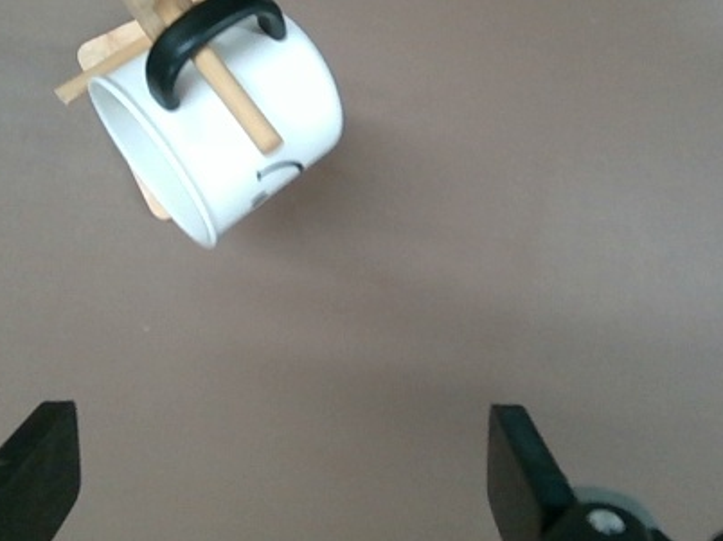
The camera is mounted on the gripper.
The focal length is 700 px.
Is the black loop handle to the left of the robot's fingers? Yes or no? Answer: Yes
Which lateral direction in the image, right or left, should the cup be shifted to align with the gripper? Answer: Right
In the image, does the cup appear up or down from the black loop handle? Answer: Down
